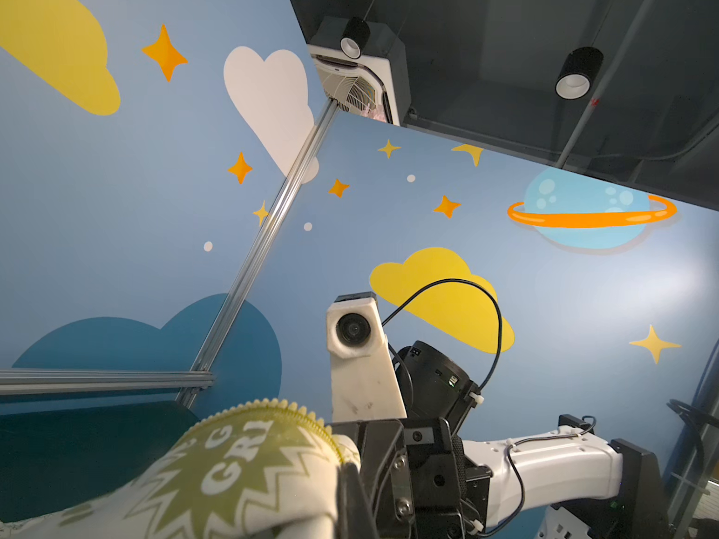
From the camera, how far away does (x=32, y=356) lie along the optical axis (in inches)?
17.79

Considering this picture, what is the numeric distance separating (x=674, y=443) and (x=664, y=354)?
14.2cm

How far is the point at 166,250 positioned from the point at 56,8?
342 mm

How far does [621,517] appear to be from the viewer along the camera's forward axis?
328 millimetres

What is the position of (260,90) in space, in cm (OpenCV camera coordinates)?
(-21.4, -35.1, 67.8)

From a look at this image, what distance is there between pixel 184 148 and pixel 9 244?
29.1 cm

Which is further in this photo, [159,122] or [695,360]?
[695,360]

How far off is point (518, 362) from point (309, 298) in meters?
0.466

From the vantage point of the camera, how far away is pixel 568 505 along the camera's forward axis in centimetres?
34.6

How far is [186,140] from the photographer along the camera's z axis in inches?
22.45

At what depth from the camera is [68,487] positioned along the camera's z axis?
39.6 centimetres

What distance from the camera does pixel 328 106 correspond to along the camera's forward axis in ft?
2.885

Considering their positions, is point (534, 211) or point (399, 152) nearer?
point (534, 211)

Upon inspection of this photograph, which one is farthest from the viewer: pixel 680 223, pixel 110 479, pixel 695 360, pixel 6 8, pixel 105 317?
pixel 680 223

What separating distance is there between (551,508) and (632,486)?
0.083m

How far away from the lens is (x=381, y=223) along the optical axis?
0.766 m

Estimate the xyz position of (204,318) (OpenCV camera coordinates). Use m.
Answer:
(-0.379, 0.113, 0.730)

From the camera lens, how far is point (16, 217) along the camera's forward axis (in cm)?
39.6

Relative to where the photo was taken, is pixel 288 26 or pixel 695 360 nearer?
pixel 695 360

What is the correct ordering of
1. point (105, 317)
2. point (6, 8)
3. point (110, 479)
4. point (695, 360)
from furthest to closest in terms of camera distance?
point (695, 360), point (105, 317), point (110, 479), point (6, 8)

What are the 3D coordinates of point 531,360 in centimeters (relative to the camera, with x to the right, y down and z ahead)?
(33.6, 17.1, 63.5)

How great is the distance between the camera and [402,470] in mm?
166

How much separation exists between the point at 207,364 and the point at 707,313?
1.033 meters
